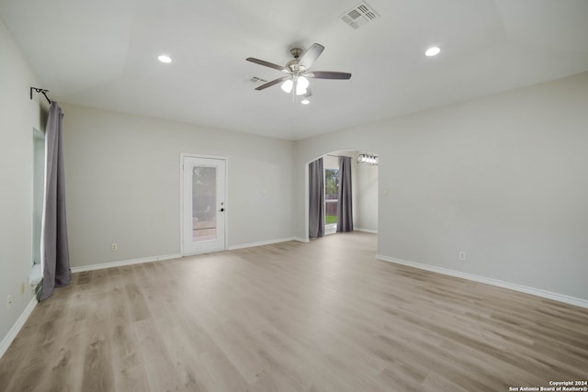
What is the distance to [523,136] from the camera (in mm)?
3293

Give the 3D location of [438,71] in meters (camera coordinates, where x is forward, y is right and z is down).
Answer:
(3.10, 1.85, -1.60)

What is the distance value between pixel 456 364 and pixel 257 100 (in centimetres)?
415

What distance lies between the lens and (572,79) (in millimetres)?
2973

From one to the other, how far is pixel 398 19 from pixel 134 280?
15.3ft

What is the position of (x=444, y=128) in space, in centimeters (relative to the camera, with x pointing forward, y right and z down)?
(402, 249, -113)

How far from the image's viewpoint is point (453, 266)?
154 inches

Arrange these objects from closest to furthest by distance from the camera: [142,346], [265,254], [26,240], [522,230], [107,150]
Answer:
1. [142,346]
2. [26,240]
3. [522,230]
4. [107,150]
5. [265,254]

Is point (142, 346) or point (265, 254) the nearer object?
point (142, 346)

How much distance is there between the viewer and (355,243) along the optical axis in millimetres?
6426

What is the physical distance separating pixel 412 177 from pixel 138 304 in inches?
182

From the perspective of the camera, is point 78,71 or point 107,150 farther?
point 107,150

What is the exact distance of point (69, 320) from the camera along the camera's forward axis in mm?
2531

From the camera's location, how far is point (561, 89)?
3.04 meters

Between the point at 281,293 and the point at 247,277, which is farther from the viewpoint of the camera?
the point at 247,277

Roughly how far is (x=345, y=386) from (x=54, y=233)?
157 inches

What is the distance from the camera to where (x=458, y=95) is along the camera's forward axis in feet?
12.0

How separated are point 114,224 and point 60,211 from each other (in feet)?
3.06

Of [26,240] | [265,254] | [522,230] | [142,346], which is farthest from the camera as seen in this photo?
[265,254]

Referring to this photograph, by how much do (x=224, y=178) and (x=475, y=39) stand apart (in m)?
4.82

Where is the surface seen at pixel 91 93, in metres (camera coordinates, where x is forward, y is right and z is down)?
(3.62, -3.03, -1.54)

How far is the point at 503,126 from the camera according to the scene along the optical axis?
3.45 metres

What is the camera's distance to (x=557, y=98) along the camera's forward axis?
307cm
